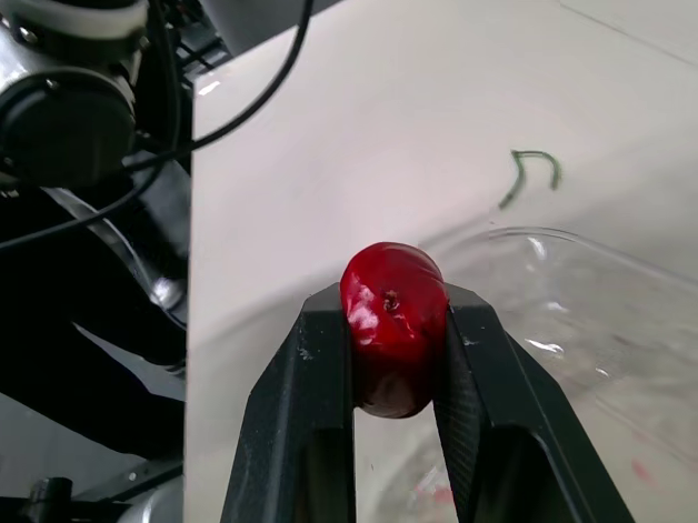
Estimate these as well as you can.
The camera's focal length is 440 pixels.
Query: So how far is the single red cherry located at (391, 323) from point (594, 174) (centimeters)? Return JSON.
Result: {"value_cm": 23.1}
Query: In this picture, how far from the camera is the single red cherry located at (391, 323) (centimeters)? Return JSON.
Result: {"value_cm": 7.2}
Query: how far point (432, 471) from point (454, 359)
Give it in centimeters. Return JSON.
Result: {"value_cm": 13.3}
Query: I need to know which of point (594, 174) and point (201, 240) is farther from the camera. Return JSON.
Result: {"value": "point (201, 240)"}
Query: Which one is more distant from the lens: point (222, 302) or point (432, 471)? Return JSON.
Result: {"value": "point (222, 302)"}
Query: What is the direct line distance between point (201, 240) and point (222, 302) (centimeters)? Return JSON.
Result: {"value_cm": 8.0}
